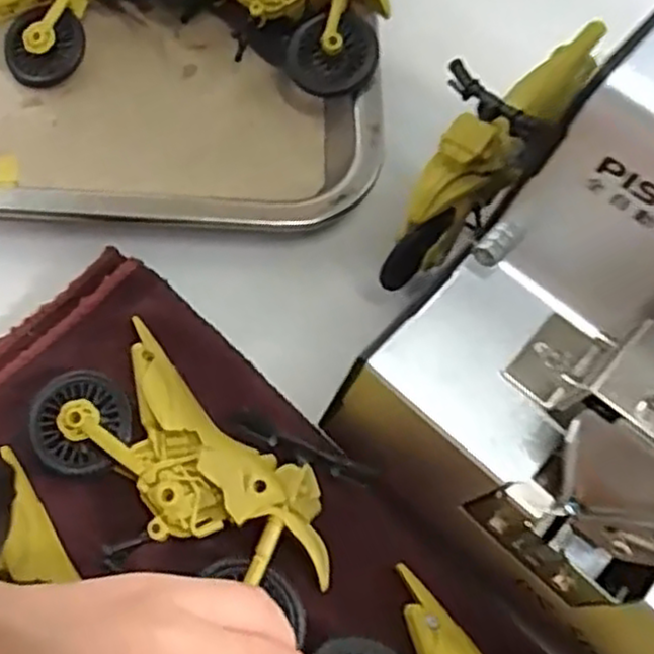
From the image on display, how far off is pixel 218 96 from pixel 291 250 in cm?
8.4

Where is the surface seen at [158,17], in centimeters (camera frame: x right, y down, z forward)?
(-8.3, -15.0, 33.0)

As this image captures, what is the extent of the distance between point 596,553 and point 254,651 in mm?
91

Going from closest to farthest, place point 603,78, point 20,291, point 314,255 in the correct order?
point 603,78 → point 20,291 → point 314,255

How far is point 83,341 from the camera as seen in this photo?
264mm

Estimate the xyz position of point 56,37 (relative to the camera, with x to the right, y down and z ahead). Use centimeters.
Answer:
(-12.4, -13.3, 30.3)

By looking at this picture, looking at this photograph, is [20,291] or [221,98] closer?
[20,291]

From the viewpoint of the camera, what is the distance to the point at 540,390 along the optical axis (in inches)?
8.21

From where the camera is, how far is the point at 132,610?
18.5cm

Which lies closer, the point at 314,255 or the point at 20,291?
the point at 20,291

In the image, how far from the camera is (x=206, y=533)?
0.783 feet

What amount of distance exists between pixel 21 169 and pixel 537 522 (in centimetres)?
23.4

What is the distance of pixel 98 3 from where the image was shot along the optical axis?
1.050ft

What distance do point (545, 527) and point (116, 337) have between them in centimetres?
15.6

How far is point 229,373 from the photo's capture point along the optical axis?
0.888 ft

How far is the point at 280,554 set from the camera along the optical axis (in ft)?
0.82

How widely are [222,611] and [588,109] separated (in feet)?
0.51

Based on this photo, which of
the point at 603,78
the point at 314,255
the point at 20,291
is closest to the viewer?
the point at 603,78

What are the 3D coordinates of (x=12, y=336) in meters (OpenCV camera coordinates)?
(-0.123, 0.004, 0.261)

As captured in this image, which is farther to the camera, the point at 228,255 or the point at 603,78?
the point at 228,255

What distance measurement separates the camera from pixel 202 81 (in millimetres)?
322

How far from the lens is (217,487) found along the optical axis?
0.781ft

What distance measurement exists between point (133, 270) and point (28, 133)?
88 millimetres
